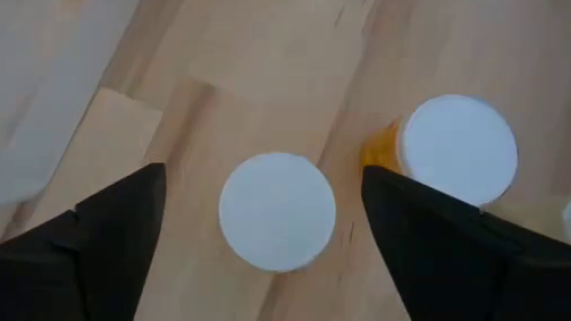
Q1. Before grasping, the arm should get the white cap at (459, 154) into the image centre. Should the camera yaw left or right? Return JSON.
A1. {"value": "right"}

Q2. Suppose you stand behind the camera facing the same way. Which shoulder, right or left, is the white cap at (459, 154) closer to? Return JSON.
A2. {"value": "right"}

